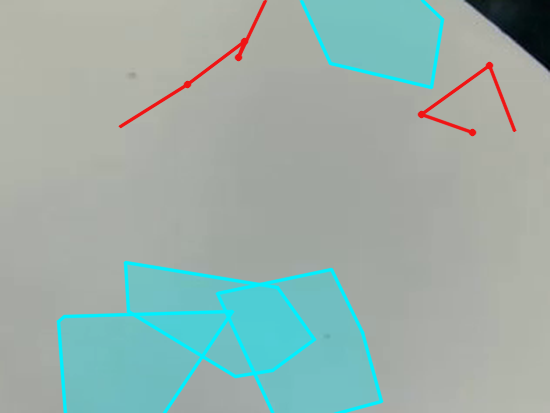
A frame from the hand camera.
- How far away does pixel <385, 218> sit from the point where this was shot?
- 29.4 cm
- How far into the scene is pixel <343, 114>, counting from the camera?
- 30.8 cm
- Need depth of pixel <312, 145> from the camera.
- 29.7 cm
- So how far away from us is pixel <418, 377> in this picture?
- 27.1 cm
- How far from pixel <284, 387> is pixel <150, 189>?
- 10.2 cm
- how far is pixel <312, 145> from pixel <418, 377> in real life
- 11.6 cm
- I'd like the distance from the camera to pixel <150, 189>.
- 26.9 cm
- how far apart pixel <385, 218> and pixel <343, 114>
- 5.5 cm
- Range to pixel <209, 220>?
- 27.1 cm
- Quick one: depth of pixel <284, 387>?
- 25.4 cm
